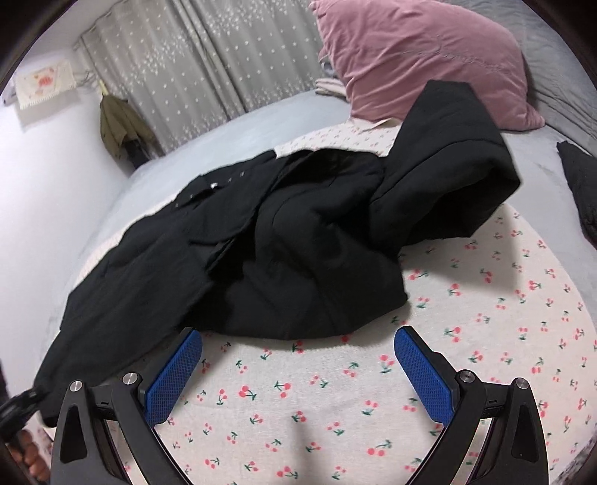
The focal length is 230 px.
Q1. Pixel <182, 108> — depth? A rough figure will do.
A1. 149 cm

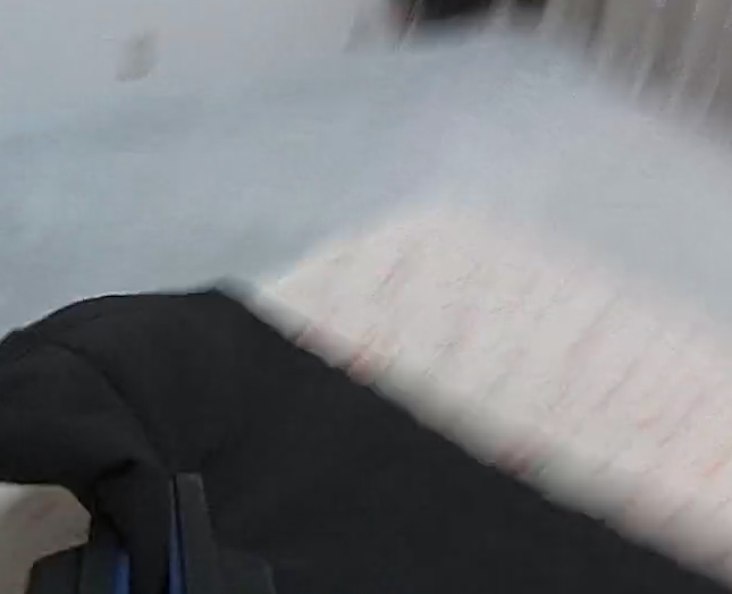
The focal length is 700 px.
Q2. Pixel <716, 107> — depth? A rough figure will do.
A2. 158 cm

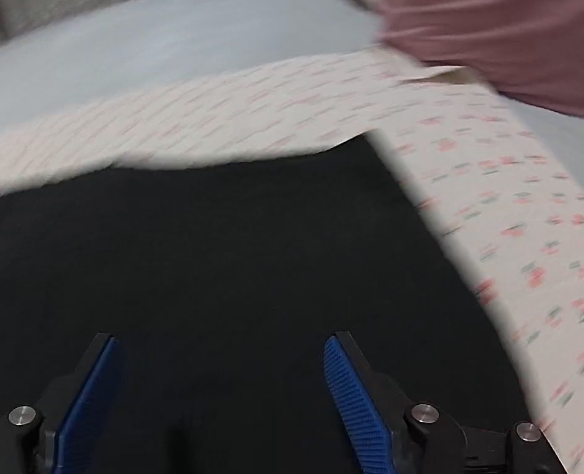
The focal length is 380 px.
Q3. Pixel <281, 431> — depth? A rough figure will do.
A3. 14 cm

